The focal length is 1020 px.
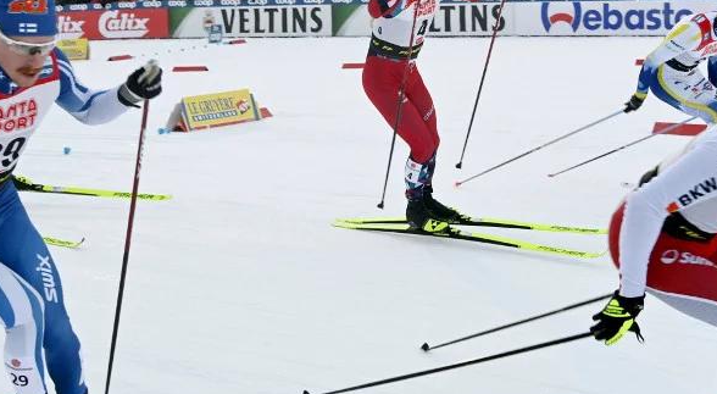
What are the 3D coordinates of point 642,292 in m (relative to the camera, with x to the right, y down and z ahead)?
(1.05, 0.35, 3.72)

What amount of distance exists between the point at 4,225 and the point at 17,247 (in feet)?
0.37

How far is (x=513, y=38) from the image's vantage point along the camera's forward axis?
1007 inches

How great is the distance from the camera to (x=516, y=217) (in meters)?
8.48

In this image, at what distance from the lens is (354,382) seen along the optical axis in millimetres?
5116

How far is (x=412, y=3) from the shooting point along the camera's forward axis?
26.5 ft

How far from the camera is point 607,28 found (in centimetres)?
2472

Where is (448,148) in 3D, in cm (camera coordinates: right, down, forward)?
(102, -55, 1149)

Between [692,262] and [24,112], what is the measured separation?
2.66 metres

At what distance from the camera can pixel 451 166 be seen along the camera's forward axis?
10.6 meters

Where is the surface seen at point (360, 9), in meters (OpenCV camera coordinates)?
(0.06, -5.06, 27.50)

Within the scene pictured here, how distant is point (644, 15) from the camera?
24143 mm

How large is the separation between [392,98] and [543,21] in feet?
59.9

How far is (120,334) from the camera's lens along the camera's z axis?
5944mm

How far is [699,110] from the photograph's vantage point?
931 centimetres
